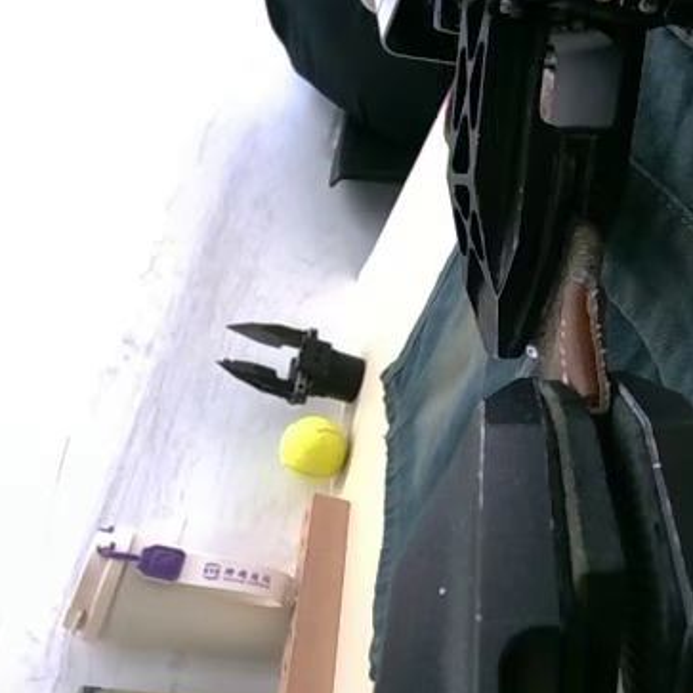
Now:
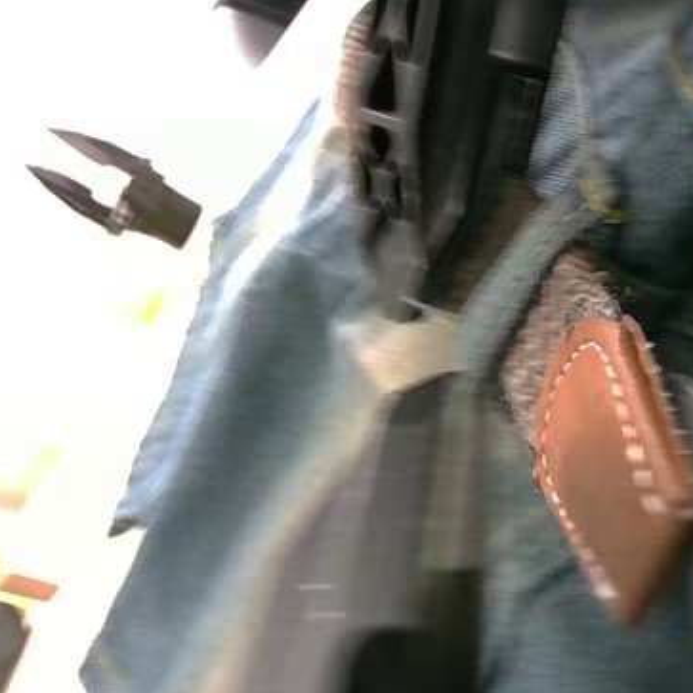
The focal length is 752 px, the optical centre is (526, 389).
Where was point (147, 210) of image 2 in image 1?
[319, 375]
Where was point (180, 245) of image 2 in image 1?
[353, 399]
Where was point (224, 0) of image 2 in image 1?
[339, 176]
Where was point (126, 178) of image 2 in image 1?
[298, 352]
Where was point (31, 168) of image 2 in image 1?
[221, 363]
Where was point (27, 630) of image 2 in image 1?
out of view
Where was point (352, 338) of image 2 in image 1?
hidden
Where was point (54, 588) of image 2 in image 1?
out of view
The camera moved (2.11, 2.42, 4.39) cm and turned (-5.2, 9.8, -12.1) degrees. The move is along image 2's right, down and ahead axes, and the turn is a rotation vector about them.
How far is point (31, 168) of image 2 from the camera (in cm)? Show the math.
In image 1: (221, 363)
Lens distortion: too large to triangulate
Depth: about 67.1 cm
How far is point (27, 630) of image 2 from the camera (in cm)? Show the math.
In image 1: out of view, so can't triangulate
Depth: about 46.7 cm
